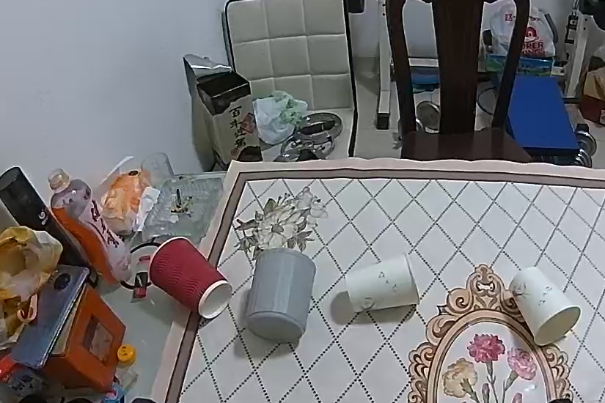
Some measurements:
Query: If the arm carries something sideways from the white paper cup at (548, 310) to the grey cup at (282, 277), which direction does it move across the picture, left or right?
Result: Left.
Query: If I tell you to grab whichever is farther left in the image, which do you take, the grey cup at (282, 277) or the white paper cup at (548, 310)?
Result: The grey cup.
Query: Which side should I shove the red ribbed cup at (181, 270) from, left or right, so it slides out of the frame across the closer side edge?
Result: Right.
